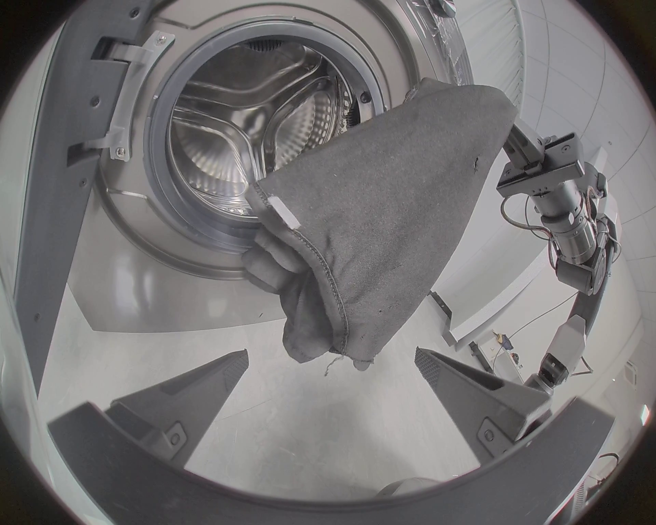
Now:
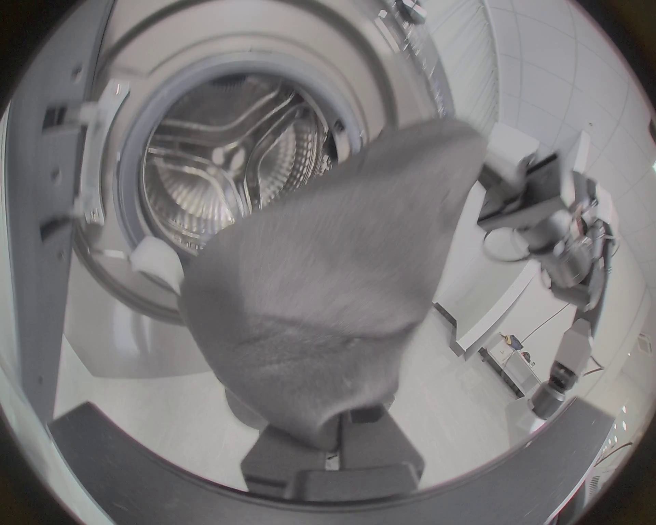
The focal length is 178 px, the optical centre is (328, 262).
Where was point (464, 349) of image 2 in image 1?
[456, 339]
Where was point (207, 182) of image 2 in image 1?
[225, 143]
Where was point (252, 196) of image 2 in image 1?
[267, 162]
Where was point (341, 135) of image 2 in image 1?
[365, 106]
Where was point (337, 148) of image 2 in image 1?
[359, 119]
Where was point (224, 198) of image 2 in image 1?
[240, 160]
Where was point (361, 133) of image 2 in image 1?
[386, 106]
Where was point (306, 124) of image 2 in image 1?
[327, 96]
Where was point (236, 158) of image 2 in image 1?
[255, 123]
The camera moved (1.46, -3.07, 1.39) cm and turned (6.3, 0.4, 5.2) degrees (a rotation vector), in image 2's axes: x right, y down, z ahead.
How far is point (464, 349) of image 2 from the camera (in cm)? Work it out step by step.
Same point in image 1: (456, 339)
Lens distortion: too large to triangulate
Estimated depth ≈ 133.6 cm
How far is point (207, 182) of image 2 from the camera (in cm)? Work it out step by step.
Same point in image 1: (225, 143)
Lens distortion: too large to triangulate
Estimated depth ≈ 36.7 cm
